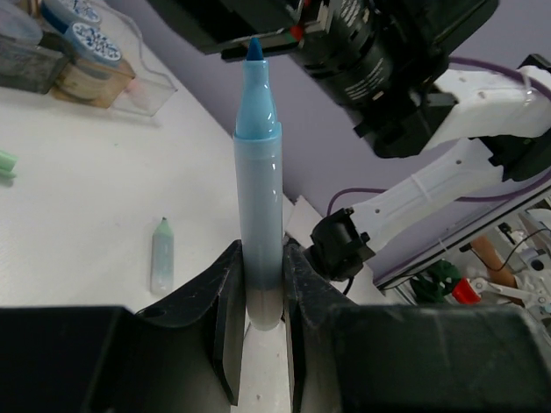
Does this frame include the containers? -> yes
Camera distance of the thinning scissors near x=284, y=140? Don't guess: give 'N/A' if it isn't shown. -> N/A
